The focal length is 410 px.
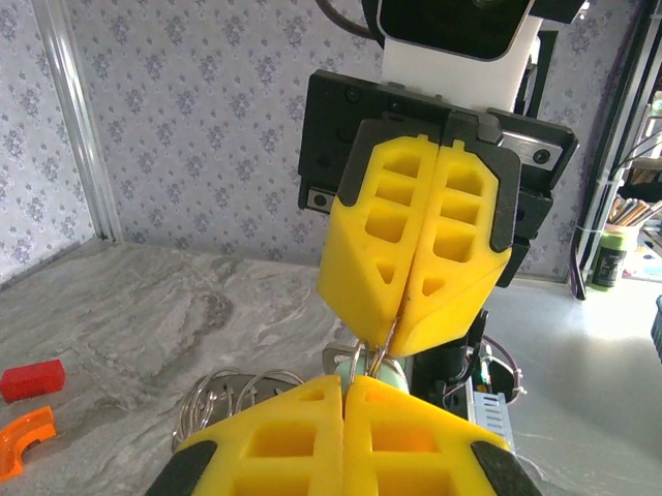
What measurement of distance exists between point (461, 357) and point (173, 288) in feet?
1.654

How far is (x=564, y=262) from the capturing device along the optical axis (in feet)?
2.543

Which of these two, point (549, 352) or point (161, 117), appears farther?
point (161, 117)

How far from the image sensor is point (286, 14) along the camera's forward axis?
2.291ft

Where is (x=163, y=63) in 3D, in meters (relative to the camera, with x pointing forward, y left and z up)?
(0.780, 0.334, 0.360)

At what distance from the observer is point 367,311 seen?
10.4cm

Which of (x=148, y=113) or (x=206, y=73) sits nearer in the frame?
(x=206, y=73)

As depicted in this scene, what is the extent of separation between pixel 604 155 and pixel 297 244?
1.939 ft

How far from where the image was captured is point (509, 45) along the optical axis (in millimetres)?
127

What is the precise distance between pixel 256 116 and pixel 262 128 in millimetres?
26

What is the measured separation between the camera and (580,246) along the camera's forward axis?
2.369 ft

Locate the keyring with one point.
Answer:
(369, 359)

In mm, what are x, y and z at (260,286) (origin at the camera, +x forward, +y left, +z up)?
(741, 138, -69)

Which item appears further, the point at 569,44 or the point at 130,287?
the point at 130,287

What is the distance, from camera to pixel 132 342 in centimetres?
59.9

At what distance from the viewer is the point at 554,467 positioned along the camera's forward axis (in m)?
0.433

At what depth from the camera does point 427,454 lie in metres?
0.062

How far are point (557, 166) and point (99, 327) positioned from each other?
673 mm
